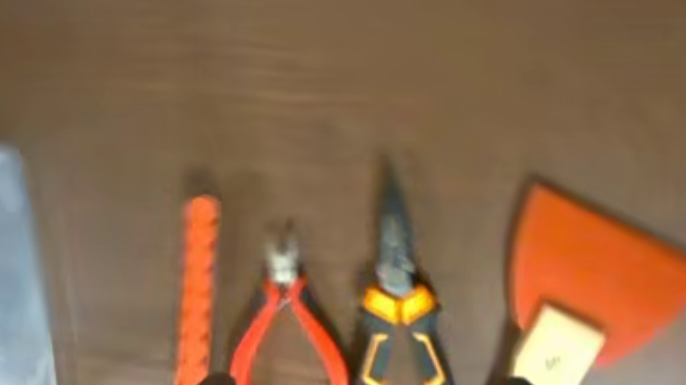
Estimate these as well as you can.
[request] I want to know how far the point at (x=445, y=22) is from the camera. Use a full sentence.
[reply] In this image, the depth of the point at (x=445, y=22) is roughly 30.1 centimetres.
[request] Estimate the distance from the camera to the point at (x=564, y=159). Tell me briefly.
[reply] The camera depth at the point at (x=564, y=159) is 29.6 centimetres.
[request] I need to know if the point at (x=627, y=360) is closer than 70 centimetres to the camera.
[reply] Yes.
[request] What is the Euclidean distance between the point at (x=627, y=360) and the point at (x=604, y=81)? Use a full sentence.
[reply] The estimated distance from the point at (x=604, y=81) to the point at (x=627, y=360) is 14.5 centimetres.
[request] From where this photo was taken, how far away is the point at (x=216, y=351)? Tell me briefly.
[reply] The camera depth at the point at (x=216, y=351) is 33.9 centimetres.
